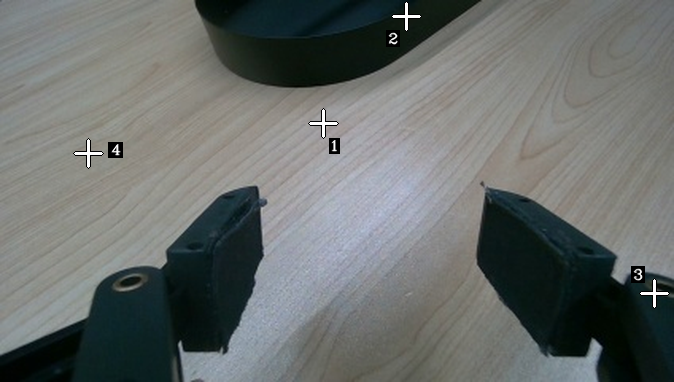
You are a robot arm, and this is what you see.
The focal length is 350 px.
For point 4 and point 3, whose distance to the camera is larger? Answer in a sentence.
Ranking point 4 and point 3 by depth, the farther comes out as point 4.
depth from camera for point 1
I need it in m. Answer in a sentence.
From the lens, point 1 is about 0.184 m away.
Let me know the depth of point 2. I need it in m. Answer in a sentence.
The camera is separated from point 2 by 0.195 m.
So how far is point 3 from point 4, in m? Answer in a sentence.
From point 3 to point 4 it is 0.235 m.
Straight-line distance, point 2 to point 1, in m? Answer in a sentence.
Point 2 and point 1 are 0.079 m apart.
